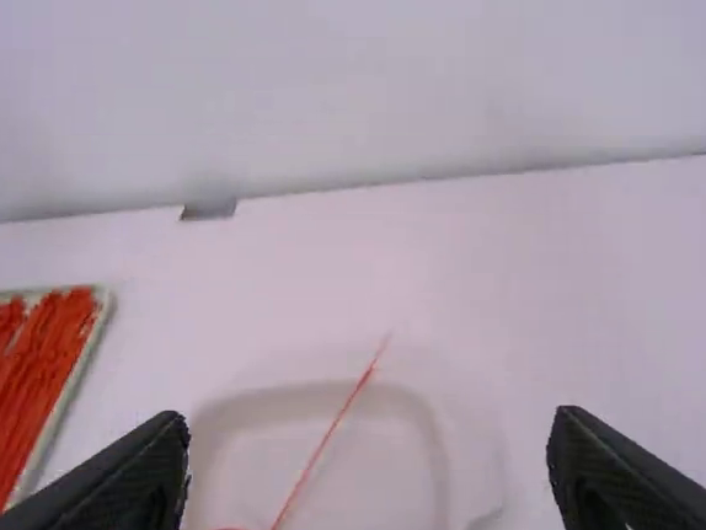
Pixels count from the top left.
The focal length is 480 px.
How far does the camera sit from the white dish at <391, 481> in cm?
The depth is 32.4 cm.
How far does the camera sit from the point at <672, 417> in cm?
The depth is 32.5 cm.
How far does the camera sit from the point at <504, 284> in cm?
The depth is 42.6 cm.
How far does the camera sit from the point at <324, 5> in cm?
The depth is 43.0 cm.
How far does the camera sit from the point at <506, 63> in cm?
The depth is 45.8 cm.
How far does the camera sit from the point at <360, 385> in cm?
The depth is 34.6 cm.
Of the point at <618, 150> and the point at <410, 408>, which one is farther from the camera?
The point at <618, 150> is the farther one.
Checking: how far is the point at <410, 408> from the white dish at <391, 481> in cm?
Around 4.9 cm, point to point.
